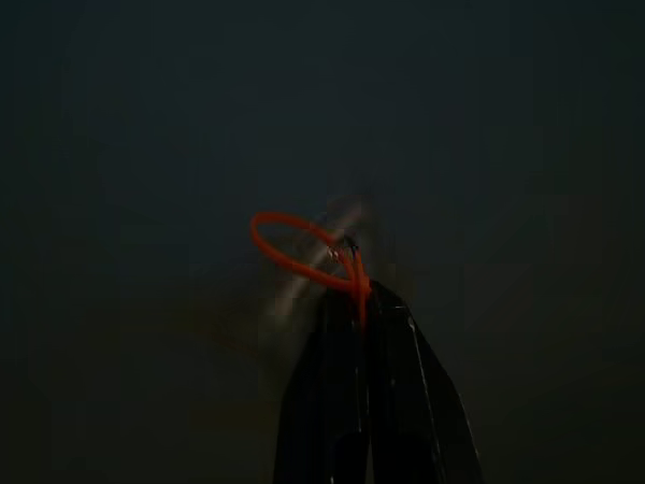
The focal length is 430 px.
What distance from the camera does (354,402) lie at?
0.237 feet

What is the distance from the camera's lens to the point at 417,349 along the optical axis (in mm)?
78

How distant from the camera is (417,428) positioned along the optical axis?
0.217 ft

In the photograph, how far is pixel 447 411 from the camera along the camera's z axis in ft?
0.227

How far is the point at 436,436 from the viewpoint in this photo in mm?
65

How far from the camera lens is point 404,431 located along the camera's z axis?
6.7cm

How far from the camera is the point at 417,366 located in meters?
0.074

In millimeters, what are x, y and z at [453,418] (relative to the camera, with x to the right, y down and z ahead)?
(21, 28, 68)

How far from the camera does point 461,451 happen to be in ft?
0.210

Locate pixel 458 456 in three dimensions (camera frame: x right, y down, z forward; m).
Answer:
(0.020, 0.031, 0.063)

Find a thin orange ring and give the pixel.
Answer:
(304, 253)
